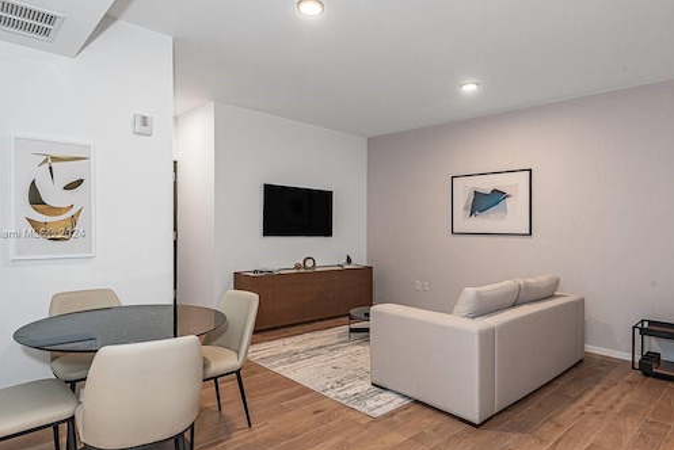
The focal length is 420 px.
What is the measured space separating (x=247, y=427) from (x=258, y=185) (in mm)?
3252

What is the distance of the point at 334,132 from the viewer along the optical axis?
20.2 ft

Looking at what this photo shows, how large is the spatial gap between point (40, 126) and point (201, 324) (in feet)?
5.49

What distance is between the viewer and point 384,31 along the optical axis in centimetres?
302

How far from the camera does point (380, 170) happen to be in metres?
6.37

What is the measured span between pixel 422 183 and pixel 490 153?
1.02 metres

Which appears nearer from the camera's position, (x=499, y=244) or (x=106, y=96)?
(x=106, y=96)

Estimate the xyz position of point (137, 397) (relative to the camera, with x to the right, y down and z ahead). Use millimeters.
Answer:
(-772, 672, 1626)

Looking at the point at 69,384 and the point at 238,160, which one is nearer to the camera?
the point at 69,384

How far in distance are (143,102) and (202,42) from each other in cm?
67

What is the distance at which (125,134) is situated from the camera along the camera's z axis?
2.99 meters

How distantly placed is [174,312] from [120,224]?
0.85 m

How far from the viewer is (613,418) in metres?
2.72

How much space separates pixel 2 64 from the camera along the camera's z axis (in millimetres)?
2576

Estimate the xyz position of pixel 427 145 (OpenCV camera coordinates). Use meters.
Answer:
(1.25, -1.09, 5.75)

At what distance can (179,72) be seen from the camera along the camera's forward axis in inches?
156

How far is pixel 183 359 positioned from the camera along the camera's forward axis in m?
1.70

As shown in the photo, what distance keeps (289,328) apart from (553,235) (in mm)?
3241

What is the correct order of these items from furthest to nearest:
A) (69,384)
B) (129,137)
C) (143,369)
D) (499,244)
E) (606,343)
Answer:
(499,244)
(606,343)
(129,137)
(69,384)
(143,369)

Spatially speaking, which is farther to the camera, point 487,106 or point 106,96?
point 487,106

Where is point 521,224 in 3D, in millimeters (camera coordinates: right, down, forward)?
(2130, -7, 4776)

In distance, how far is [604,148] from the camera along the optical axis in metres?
4.16

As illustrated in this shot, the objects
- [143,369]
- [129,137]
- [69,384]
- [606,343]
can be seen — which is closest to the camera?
[143,369]
